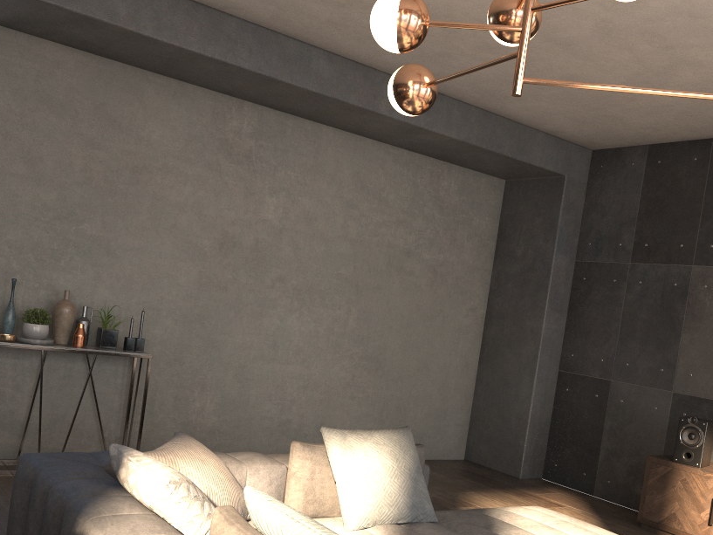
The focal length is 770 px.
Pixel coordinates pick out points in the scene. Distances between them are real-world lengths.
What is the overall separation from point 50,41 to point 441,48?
2.52 meters

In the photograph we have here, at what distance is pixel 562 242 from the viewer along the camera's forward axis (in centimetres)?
697

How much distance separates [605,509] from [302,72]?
409cm

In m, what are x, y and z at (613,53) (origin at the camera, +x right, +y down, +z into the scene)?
(1.54, -1.27, 4.75)

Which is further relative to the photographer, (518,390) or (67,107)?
(518,390)

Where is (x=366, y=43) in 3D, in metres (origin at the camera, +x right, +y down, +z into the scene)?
(0.06, -1.46, 5.21)

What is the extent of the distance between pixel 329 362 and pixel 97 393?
194 cm

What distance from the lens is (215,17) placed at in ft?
16.4

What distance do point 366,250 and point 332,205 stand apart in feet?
1.68

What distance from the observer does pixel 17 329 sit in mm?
5062

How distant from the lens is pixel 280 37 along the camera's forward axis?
526cm

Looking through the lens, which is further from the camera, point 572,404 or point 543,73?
point 572,404

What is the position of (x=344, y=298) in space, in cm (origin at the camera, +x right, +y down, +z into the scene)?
(-10, 27, 654)

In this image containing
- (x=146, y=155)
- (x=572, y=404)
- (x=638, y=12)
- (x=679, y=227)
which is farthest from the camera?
(x=572, y=404)

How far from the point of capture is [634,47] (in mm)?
4610

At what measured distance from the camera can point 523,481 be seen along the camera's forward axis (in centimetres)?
675

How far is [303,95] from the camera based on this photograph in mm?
5567

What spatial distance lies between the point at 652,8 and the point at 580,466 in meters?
4.05

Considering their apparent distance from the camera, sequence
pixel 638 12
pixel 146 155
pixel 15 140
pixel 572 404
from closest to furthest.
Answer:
pixel 638 12, pixel 15 140, pixel 146 155, pixel 572 404

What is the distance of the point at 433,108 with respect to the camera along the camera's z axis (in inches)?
238

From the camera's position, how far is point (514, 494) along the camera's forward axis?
6153 millimetres

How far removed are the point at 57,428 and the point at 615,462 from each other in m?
4.44

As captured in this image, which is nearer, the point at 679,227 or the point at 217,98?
the point at 217,98
